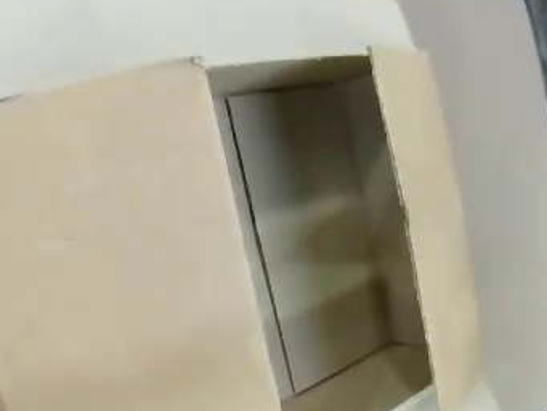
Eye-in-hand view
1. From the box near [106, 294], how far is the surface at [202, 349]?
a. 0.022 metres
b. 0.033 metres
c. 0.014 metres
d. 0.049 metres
d
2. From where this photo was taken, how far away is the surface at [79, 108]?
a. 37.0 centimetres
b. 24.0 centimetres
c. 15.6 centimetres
b
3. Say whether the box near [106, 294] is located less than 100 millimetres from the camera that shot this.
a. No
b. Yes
a
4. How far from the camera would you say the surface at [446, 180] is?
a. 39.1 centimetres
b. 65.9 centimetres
a
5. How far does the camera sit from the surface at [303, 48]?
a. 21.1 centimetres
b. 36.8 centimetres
b
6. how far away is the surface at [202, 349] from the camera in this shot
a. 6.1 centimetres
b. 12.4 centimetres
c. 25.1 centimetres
c
